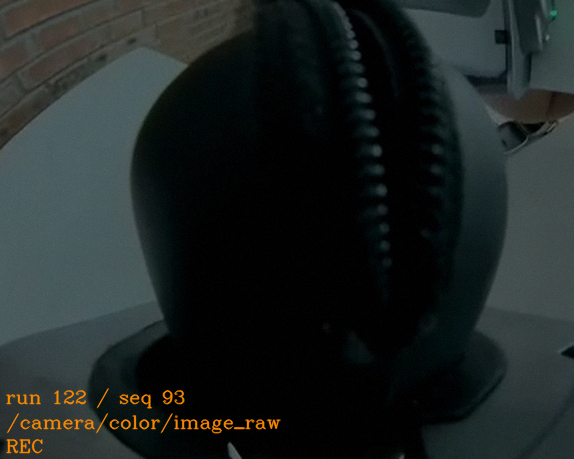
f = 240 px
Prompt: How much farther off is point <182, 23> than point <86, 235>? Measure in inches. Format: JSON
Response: {"result_in": 11}

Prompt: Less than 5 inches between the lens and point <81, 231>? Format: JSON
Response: {"result": false}

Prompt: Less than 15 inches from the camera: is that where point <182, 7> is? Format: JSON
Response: {"result": false}

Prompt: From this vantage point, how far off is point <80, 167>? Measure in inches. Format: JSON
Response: {"result_in": 12}

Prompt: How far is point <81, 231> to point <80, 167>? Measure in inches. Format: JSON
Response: {"result_in": 4}

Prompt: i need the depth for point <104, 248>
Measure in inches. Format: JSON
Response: {"result_in": 11}

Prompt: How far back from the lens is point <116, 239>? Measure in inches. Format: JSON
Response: {"result_in": 11}

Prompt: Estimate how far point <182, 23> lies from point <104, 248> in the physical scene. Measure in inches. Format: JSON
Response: {"result_in": 30}

